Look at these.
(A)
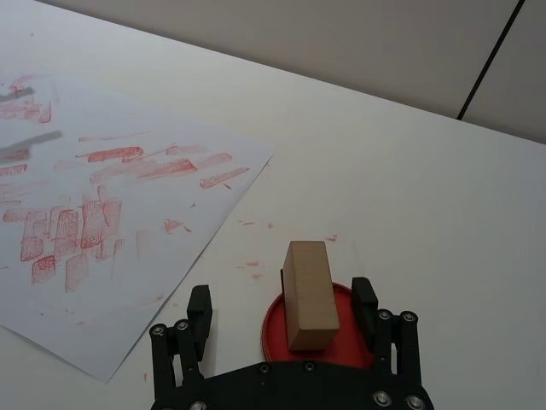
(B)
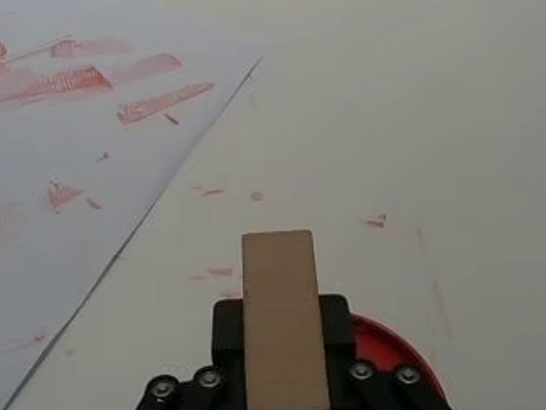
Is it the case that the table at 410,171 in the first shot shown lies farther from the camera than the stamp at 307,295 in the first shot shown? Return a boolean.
true
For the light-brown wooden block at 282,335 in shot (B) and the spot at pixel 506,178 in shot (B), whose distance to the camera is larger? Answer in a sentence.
Measured from the camera, the farther of the light-brown wooden block at 282,335 in shot (B) and the spot at pixel 506,178 in shot (B) is the spot at pixel 506,178 in shot (B).
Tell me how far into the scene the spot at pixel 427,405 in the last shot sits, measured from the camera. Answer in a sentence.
From the lens, the spot at pixel 427,405 in the last shot is about 14.3 cm away.
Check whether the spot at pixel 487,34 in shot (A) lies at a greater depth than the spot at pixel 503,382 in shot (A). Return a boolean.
true
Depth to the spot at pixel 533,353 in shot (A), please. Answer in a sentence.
The spot at pixel 533,353 in shot (A) is at a depth of 19.5 cm.
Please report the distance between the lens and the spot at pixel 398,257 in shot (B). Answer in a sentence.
From the lens, the spot at pixel 398,257 in shot (B) is about 23.6 cm away.
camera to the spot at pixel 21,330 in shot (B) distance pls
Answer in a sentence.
The spot at pixel 21,330 in shot (B) sits 20.8 cm from the camera.
